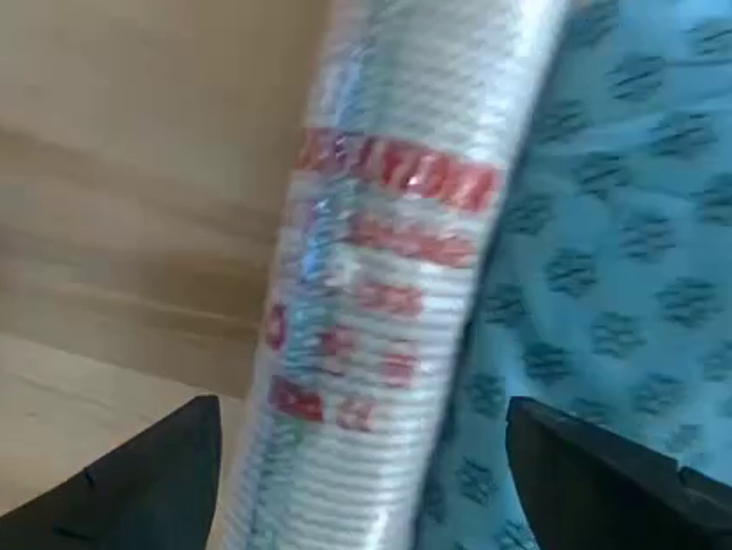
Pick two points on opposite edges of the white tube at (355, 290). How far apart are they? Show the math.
True size ≈ 4.3 cm
Edges: (276, 267), (465, 322)
Apparent size = √((465 - 276)² + (322 - 267)²) = 197 px
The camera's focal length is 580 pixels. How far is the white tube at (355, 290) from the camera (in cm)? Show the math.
Depth = focal length × true size / apparent size = 580 × 4.3 / 197 = 12.7 cm
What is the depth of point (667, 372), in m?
0.12
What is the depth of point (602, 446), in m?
0.08
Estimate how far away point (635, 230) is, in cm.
11.9
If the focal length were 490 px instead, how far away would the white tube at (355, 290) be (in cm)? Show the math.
Depth = focal length × true size / apparent size = 490 × 4.3 / 197 = 10.7 cm
